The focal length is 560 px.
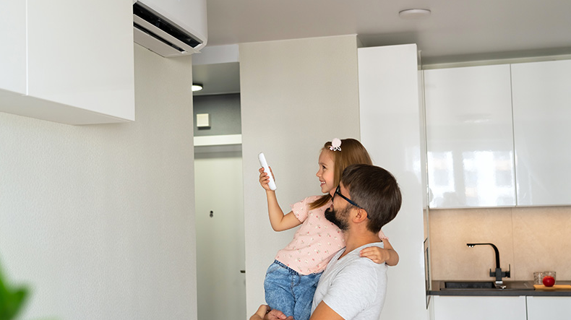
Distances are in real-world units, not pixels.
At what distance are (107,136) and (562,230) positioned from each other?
3.55 metres

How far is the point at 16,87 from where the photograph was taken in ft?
3.78

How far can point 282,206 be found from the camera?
3.48 metres

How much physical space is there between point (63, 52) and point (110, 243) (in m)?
0.88

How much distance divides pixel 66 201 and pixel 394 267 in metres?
2.20

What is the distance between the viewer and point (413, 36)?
354 cm

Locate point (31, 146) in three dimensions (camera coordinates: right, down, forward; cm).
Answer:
(-72, -4, 158)

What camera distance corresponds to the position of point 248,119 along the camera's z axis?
11.7 ft

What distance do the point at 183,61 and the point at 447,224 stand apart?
8.47 feet

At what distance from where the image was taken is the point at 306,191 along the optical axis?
347 cm

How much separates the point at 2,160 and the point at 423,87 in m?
3.12

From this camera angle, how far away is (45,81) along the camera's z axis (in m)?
1.25

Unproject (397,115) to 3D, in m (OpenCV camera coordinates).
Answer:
(0.69, -0.27, 3.43)

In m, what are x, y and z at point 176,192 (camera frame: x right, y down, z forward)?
(-0.51, 0.15, 2.59)

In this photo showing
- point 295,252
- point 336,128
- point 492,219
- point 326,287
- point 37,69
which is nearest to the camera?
point 37,69

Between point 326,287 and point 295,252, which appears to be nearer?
point 326,287

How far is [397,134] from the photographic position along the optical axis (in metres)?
3.44

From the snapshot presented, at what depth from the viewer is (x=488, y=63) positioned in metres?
4.26

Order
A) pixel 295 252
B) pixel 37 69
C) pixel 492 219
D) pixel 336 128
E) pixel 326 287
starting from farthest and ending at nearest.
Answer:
pixel 492 219 > pixel 336 128 > pixel 295 252 > pixel 326 287 > pixel 37 69

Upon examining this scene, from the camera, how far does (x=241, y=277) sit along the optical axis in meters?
4.70

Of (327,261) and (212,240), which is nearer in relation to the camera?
(327,261)

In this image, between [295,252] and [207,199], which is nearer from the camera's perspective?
[295,252]

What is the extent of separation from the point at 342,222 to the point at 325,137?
5.72 ft
